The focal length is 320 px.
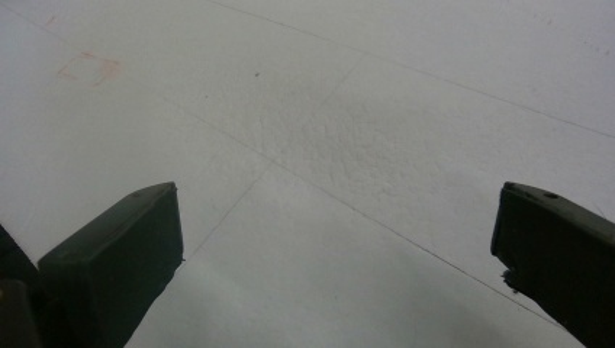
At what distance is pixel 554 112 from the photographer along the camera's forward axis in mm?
156

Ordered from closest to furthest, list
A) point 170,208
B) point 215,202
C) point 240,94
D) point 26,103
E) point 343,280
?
point 170,208 < point 343,280 < point 215,202 < point 240,94 < point 26,103

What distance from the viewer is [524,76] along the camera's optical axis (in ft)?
0.56

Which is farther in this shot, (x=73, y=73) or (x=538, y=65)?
(x=73, y=73)

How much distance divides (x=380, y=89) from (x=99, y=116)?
0.581 ft

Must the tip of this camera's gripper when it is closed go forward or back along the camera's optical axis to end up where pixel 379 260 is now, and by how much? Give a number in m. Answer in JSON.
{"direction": "forward", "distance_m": 0.021}

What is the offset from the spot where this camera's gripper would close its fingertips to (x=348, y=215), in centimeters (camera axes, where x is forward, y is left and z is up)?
(3.2, -1.0, -1.3)

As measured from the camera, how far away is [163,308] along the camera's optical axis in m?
0.14

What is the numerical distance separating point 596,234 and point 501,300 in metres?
0.07

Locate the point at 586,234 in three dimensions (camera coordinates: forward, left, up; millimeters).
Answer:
(62, -56, -12)

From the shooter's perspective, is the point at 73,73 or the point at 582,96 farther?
the point at 73,73

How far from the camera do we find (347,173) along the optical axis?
15.6 cm

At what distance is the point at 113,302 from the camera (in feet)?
0.20

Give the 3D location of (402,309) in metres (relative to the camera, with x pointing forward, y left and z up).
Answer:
(0.122, -0.037, -0.053)

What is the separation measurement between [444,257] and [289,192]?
0.245 feet

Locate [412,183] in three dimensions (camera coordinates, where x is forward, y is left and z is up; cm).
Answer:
(14.8, -5.0, -0.5)

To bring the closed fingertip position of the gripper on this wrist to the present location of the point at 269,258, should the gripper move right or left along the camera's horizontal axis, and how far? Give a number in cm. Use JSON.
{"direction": "left", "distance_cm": 2.6}

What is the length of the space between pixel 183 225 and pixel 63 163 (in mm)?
96

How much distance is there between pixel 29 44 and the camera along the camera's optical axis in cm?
25.6

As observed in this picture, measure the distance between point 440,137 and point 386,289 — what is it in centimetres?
8.0

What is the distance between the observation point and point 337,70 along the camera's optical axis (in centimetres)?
19.2

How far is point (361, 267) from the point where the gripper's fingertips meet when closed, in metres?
0.04

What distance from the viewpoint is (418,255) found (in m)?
0.13

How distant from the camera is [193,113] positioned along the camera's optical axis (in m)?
0.19

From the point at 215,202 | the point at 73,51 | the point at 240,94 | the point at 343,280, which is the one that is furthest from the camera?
the point at 73,51

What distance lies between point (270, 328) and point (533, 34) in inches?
8.47

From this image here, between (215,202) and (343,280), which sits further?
(215,202)
